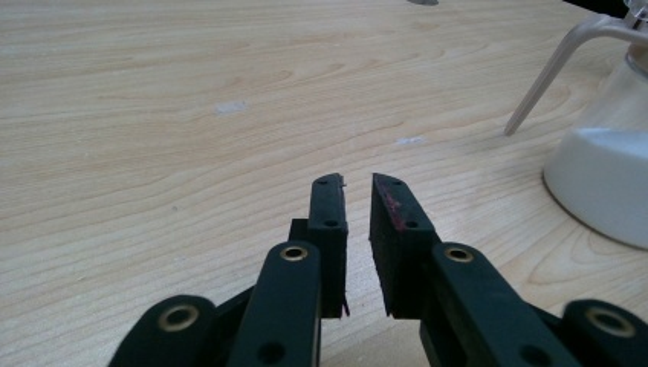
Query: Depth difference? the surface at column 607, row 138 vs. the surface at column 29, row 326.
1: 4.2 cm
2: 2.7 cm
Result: 1: 4.2 cm
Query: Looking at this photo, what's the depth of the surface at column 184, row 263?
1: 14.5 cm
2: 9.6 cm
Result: 1: 14.5 cm
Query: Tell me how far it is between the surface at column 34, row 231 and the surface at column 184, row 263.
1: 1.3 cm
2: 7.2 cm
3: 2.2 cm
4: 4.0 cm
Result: 2: 7.2 cm
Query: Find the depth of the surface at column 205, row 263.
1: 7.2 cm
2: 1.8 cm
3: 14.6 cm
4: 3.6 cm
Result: 3: 14.6 cm
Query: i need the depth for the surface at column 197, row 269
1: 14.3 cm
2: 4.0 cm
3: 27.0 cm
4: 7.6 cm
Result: 1: 14.3 cm
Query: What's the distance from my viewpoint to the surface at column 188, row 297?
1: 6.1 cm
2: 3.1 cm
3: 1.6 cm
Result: 1: 6.1 cm
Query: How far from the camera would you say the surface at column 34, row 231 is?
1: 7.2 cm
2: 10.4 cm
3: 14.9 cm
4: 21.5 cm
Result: 3: 14.9 cm
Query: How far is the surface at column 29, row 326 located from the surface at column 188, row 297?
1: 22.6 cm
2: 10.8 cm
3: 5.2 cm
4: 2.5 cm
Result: 2: 10.8 cm
